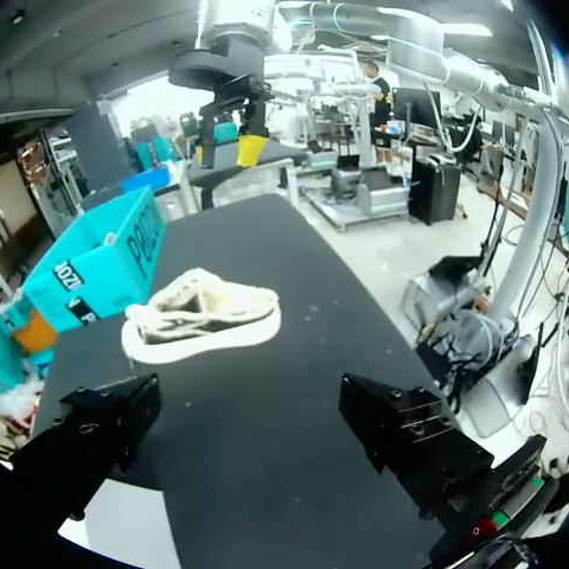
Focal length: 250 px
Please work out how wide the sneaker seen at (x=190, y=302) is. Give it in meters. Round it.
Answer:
0.12 m
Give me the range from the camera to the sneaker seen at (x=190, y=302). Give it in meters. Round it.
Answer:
0.36 m
